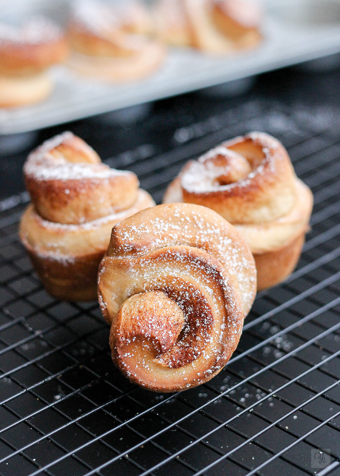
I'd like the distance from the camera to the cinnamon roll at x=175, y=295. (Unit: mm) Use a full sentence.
The cinnamon roll at x=175, y=295 appears at a camera distance of 379 mm.
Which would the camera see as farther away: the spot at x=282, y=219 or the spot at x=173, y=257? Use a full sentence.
Comparing the spot at x=173, y=257 and the spot at x=282, y=219, the more distant object is the spot at x=282, y=219.
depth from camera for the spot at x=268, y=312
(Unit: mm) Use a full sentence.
The camera's distance to the spot at x=268, y=312 comes out to 457 mm.
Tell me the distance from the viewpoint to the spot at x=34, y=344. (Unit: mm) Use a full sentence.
Judging by eye, the spot at x=34, y=344 is 437 mm from the camera.
